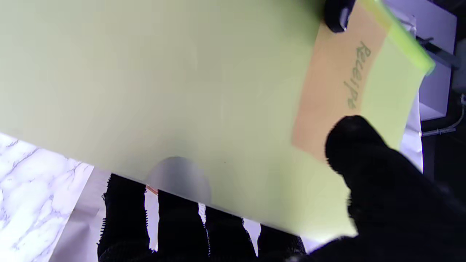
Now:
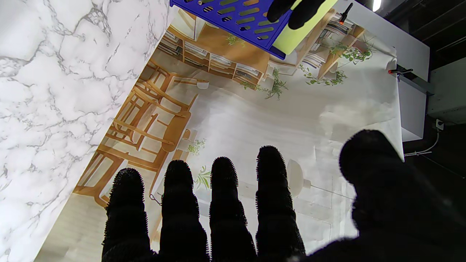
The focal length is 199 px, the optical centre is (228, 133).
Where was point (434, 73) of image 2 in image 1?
[460, 45]
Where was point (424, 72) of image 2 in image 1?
[449, 44]
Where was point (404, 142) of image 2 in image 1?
[424, 121]
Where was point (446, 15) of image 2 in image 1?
out of view
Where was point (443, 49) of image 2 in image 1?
out of view
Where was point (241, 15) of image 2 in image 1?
out of view
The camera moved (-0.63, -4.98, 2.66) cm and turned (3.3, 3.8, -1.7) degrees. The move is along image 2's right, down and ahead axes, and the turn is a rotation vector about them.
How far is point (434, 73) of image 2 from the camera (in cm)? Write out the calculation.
Match in image 1: (460, 45)
Lens distortion: too large to triangulate
Depth by eye: about 207.6 cm
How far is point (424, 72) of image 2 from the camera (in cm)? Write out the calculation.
Match in image 1: (449, 44)
Lens distortion: too large to triangulate
Depth by eye: about 211.4 cm
